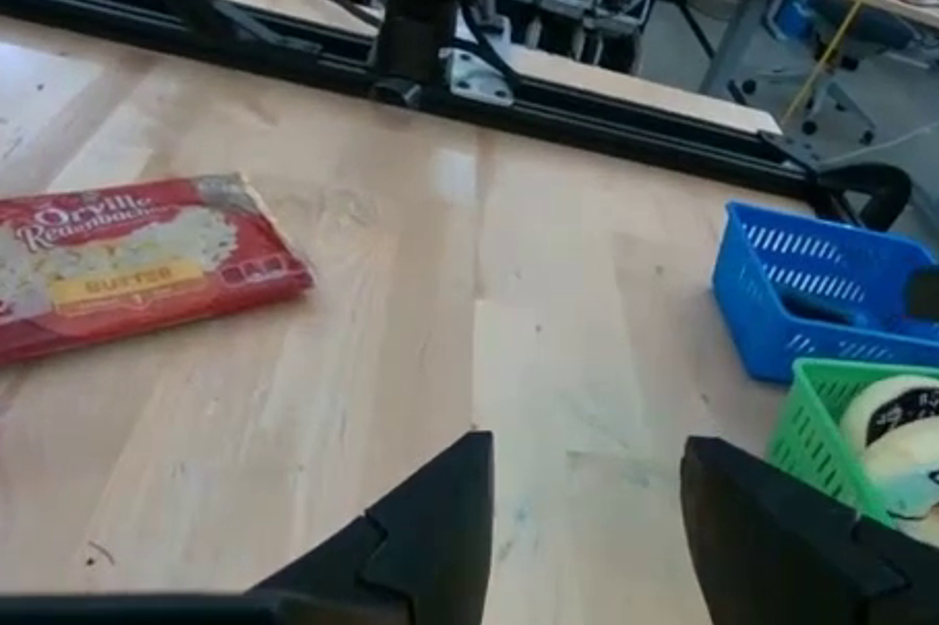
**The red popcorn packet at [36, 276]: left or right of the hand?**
Left.

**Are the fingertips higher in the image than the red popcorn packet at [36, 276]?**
No.

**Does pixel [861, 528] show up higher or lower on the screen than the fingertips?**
Lower.

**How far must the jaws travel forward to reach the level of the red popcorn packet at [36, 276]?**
184 mm.

